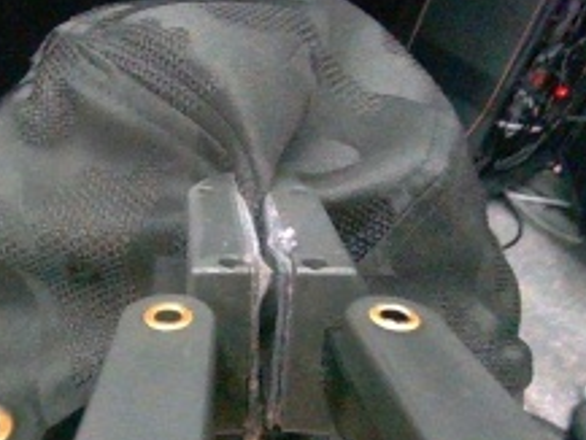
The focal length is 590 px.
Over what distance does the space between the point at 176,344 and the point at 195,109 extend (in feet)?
0.227

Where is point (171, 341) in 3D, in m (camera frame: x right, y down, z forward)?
(-0.014, 0.014, 0.069)

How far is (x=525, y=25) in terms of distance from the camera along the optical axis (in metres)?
1.244

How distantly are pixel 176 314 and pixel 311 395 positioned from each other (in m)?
0.024

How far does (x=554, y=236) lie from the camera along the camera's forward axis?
6.053 feet

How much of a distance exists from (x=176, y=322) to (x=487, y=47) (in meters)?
1.372

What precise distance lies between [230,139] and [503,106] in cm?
145.9

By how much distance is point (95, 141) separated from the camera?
0.395 feet

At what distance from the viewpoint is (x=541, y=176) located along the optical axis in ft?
6.726

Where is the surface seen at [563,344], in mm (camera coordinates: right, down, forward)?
(611, 285, 1492)

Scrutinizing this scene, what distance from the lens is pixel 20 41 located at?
102.0 cm

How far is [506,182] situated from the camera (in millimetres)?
1893

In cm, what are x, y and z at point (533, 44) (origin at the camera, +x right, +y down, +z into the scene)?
(48.6, -36.3, 129.8)

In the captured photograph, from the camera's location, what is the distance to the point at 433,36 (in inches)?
54.70

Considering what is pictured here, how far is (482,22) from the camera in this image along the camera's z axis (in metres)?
1.302

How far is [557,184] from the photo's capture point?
2.029m

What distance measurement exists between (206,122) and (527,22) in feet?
4.151
